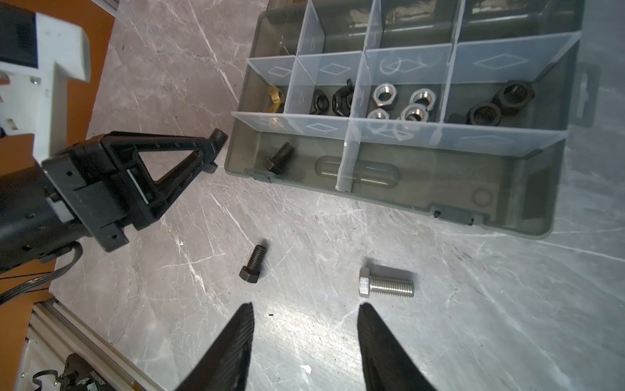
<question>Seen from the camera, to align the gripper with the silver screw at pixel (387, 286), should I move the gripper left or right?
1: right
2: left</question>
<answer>1: right</answer>
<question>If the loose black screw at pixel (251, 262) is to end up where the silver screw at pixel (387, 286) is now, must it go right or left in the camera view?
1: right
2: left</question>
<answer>1: right</answer>
